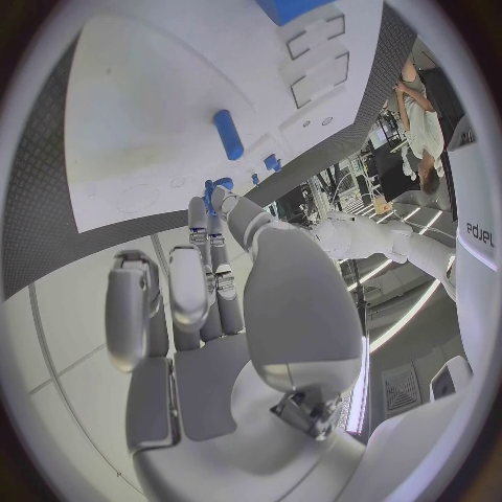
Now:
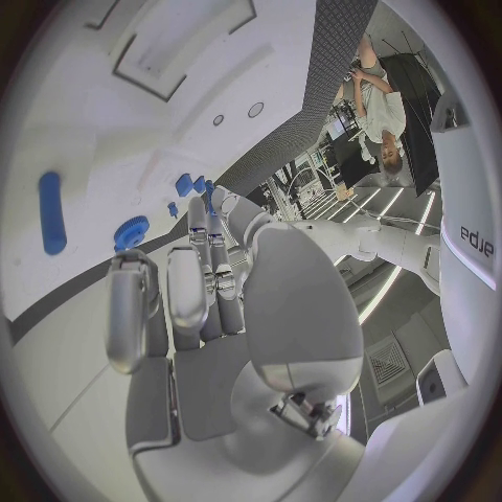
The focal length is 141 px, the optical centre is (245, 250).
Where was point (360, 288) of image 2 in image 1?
[386, 309]
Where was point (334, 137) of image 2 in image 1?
[376, 146]
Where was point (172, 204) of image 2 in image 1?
[254, 175]
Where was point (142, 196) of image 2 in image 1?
[241, 161]
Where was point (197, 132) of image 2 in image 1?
[292, 127]
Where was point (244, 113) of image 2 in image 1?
[320, 122]
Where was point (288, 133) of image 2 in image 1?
[340, 139]
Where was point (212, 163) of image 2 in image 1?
[288, 152]
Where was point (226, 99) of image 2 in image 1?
[315, 112]
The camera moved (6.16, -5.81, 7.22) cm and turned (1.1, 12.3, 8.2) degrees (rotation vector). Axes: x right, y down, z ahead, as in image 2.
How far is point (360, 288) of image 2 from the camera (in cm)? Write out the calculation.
Match in image 1: (386, 309)
Lens distortion: too large to triangulate
Depth by eye: about 274.0 cm
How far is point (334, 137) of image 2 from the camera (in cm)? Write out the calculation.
Match in image 1: (376, 146)
Lens distortion: too large to triangulate
Depth by eye: about 183.9 cm
